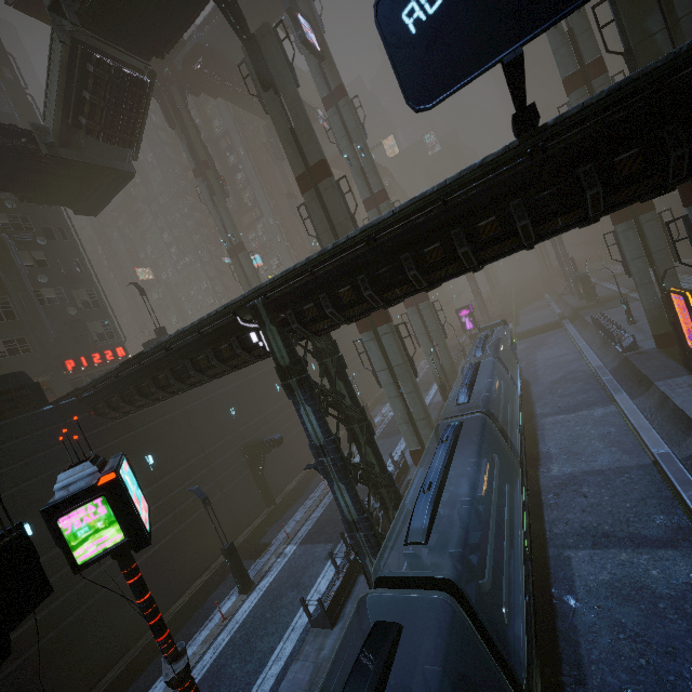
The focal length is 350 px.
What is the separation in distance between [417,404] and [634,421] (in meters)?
11.0

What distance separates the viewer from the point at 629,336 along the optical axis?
26.4 m

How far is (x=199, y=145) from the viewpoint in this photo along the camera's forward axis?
117 ft

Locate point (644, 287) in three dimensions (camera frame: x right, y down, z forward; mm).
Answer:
(20035, -3949, 23188)

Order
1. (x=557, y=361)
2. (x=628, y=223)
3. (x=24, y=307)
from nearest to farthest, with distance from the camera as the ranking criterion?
(x=628, y=223) < (x=24, y=307) < (x=557, y=361)

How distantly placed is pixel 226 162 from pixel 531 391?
56881 mm

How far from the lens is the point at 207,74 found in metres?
37.3

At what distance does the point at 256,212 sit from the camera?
188 ft

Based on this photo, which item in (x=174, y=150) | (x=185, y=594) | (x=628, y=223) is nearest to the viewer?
(x=185, y=594)

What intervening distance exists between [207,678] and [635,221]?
32978 millimetres

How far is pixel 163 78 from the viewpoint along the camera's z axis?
34750 millimetres

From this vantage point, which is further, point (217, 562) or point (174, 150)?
point (174, 150)

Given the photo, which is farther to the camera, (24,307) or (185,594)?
(24,307)

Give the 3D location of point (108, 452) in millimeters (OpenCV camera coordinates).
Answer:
(-12218, 5483, 17812)

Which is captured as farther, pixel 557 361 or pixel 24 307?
pixel 557 361

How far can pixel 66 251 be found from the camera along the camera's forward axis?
29922 millimetres

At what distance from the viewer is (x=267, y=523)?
2262 centimetres

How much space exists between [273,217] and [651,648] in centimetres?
5863

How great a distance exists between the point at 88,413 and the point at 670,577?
24572mm

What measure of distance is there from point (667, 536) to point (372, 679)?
13.0 meters

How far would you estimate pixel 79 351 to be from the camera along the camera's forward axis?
27594 mm

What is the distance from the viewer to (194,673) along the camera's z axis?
525 inches

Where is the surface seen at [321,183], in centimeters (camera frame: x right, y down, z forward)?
(-141, -940, 1998)
